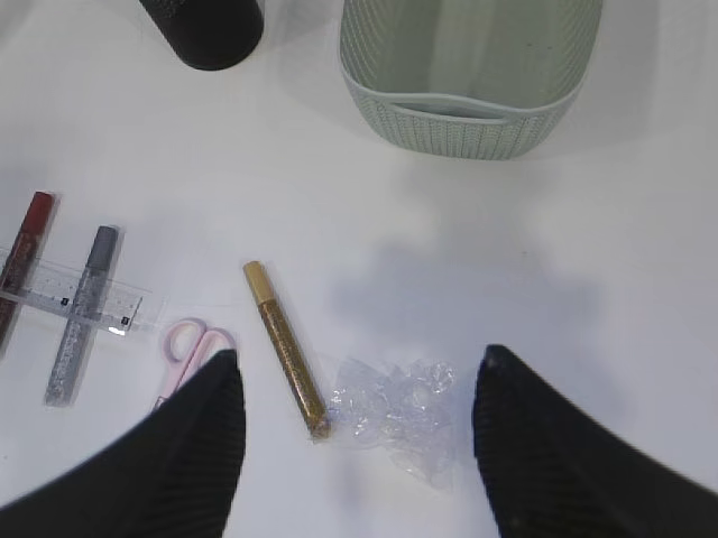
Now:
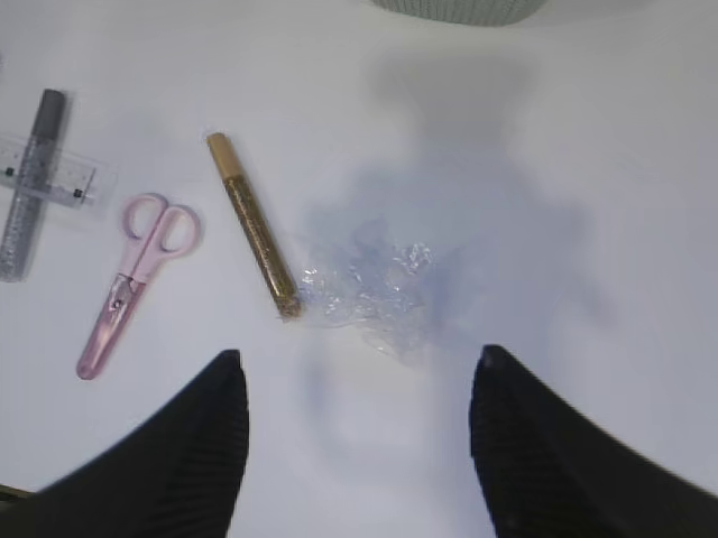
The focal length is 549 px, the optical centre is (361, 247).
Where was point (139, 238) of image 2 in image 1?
[179, 360]
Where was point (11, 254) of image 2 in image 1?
[61, 380]
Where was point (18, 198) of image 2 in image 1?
[71, 326]
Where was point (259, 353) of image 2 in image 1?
[291, 474]
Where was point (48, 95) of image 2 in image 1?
[102, 231]
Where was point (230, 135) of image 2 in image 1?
[264, 262]
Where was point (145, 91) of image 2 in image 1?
[189, 225]
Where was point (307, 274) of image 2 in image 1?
[336, 393]
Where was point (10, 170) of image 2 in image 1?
[65, 300]
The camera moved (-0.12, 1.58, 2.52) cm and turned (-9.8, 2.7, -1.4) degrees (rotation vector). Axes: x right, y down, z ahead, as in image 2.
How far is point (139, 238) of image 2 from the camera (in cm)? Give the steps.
Same point in image 1: (179, 360)
Lens distortion: small
With the camera's turn undone = (179, 360) rotated by (9.8, -2.7, 1.4) degrees = (152, 261)
Disparity in y = 261 − 238 = 23 px
Pixels from centre = 261 − 247 = 14 px
Depth = (focal length × move down − pixels from centre × move ahead) ÷ disparity = (549 × 1.58 − 14 × 2.52) ÷ 23 = (867.42 − 35.28) ÷ 23 = 832.14 ÷ 23 = 36.2 cm
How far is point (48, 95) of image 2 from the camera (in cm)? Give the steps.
Same point in image 1: (102, 231)
Lens distortion: small
With the camera's turn undone = (102, 231) rotated by (9.8, -2.7, 1.4) degrees = (65, 127)
Disparity in y = 127 − 95 = 32 px
Pixels from centre = 127 − 247 = -120 px
Depth = (focal length × move down − pixels from centre × move ahead) ÷ disparity = (549 × 1.58 − (-120) × 2.52) ÷ 32 = (867.42 − (-302.4)) ÷ 32 = 1169.82 ÷ 32 = 36.6 cm
